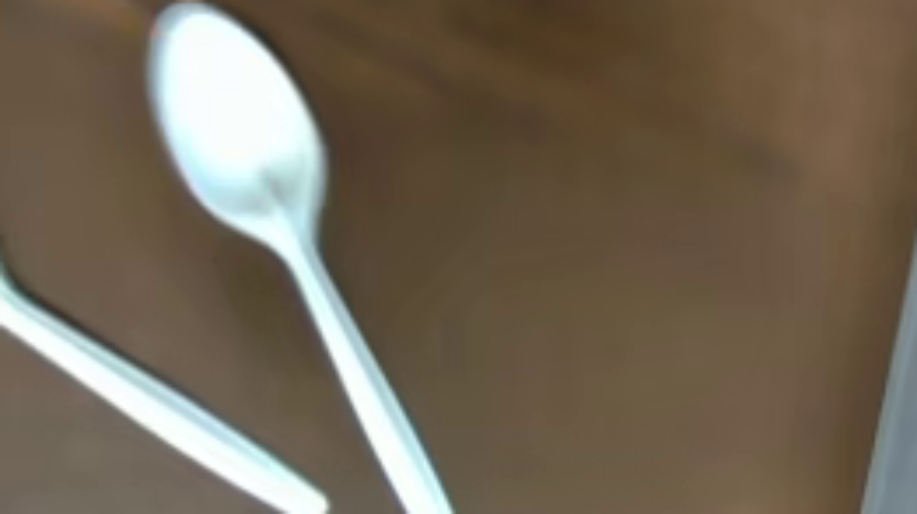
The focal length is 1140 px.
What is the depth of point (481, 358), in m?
0.324
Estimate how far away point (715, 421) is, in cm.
33.6
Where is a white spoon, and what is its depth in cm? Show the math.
Location: (232, 113)
Edges: (169, 8), (436, 475)
Size in the image = √((436 − 169)² + (475 − 8)²) = 538 px
True size ≈ 14.8 cm
Distance from the camera = focal length × true size ÷ size in the image = 1140 × 14.8 ÷ 538 = 31.4 cm
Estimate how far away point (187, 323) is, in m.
0.309
